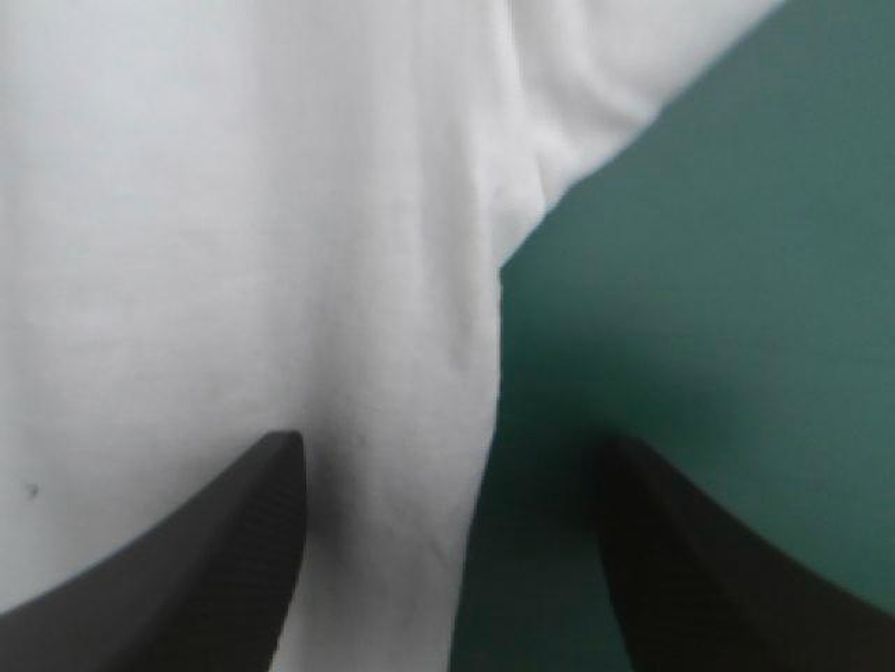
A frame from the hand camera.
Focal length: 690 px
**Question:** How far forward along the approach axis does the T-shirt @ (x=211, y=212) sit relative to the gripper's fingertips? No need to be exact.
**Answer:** 11 millimetres.

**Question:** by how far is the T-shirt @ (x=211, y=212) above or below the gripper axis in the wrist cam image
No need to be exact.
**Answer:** Up by 47 millimetres.

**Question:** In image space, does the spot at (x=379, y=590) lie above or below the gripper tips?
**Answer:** Below.

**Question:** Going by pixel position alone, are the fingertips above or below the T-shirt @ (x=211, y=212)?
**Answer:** Below.

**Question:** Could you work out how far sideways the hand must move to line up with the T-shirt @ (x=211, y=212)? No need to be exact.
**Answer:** Left by 41 millimetres.

